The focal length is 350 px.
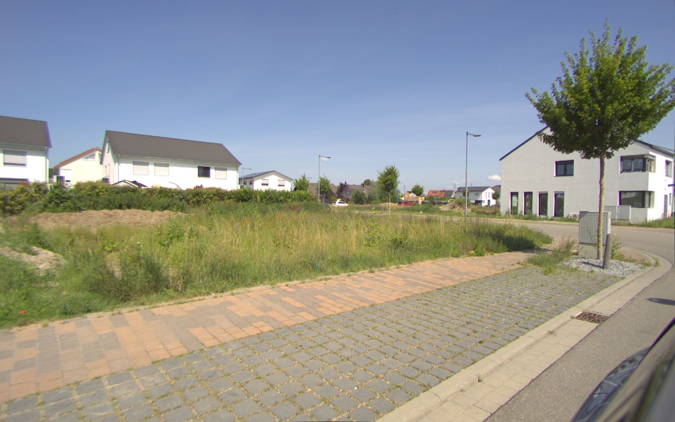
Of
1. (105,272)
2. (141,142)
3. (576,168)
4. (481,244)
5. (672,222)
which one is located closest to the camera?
(105,272)

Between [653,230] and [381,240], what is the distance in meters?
21.2

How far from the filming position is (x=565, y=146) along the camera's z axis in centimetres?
1011

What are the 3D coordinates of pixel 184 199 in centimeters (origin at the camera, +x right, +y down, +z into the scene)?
(-1285, -63, 3007)

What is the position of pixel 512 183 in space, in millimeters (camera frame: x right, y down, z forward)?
(18665, -2356, 36232)

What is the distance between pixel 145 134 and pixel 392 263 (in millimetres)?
45753

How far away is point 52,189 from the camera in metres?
24.0

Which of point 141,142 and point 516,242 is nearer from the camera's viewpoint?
point 516,242

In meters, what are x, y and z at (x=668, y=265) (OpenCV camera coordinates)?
(9.07, 1.53, 9.43)

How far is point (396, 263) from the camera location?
26.9 feet

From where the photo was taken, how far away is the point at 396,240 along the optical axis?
954 centimetres

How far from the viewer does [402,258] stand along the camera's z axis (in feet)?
28.3

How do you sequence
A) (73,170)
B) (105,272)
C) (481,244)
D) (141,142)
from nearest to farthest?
(105,272), (481,244), (141,142), (73,170)

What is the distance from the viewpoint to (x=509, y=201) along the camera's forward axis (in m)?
36.5

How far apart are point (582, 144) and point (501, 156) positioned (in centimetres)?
2937

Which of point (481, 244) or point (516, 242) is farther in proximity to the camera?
point (516, 242)

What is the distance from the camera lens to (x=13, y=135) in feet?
109

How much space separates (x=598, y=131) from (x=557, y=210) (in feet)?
90.7

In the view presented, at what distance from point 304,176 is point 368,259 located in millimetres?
49692

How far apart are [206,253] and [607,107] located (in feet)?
33.0

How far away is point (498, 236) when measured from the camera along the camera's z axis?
11.8 meters

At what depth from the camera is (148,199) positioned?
2718 centimetres

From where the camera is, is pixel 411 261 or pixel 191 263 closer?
pixel 191 263
